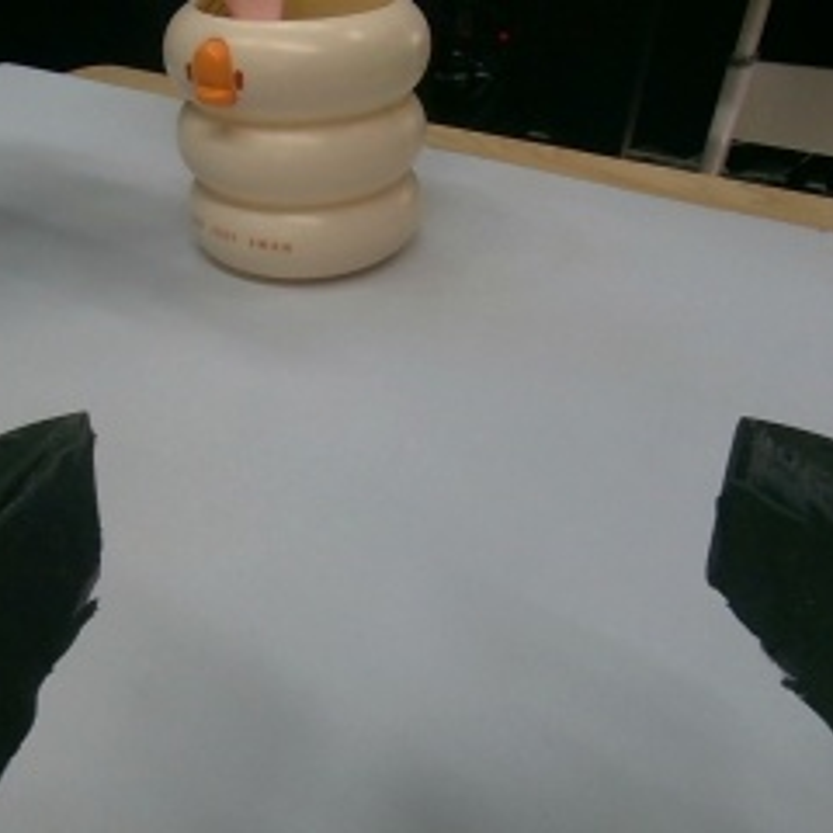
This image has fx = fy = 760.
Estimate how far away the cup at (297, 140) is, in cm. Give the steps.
True size ≈ 9.5 cm
Edges: (178, 140), (421, 140)
Size in pixels = 421 − 178 = 243 px
Distance from the camera = focal length × true size ÷ size in pixels = 760 × 9.5 ÷ 243 = 29.7 cm
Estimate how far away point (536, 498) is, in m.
0.216
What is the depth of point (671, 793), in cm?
15.2
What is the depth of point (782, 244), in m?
0.336
